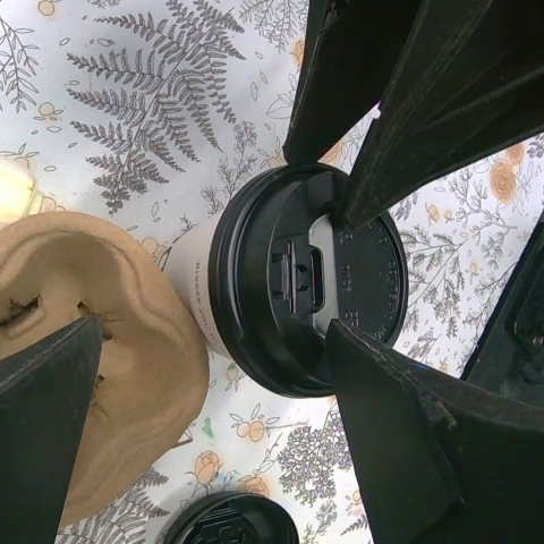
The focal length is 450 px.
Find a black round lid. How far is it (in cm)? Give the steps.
Location: (230, 516)
Edge pixels: (178, 517), (290, 517)
Span in the image = 290 - 178 = 112 px
Actual span ≈ 6.7 cm
Distance from the camera = focal length × actual span / span in the image = 450 × 6.7 / 112 = 26.9 cm
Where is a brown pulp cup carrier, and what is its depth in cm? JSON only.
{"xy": [57, 266], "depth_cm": 19.2}
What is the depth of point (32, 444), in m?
0.097
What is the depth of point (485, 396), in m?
0.084
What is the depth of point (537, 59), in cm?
12.2
